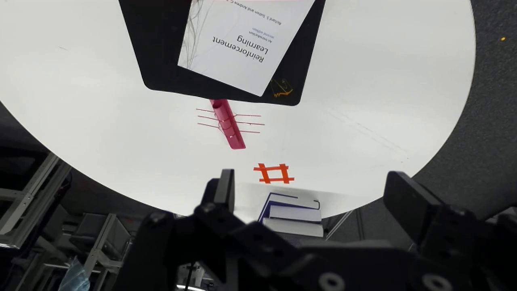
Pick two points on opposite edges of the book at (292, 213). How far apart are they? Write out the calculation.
Physical size ≈ 18.5 cm
Opposite edges: (269, 211), (321, 216)
Size in the image = √((321 − 269)² + (216 − 211)²) = 52 px
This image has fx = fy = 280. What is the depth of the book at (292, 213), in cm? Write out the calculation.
Depth = focal length × physical size ÷ size in the image = 280 × 18.5 ÷ 52 = 99.6 cm
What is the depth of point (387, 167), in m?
0.831
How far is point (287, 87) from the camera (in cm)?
63.1
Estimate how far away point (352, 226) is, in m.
2.743
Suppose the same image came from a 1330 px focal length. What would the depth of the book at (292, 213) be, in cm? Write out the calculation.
Depth = focal length × physical size ÷ size in the image = 1330 × 18.5 ÷ 52 = 473.2 cm
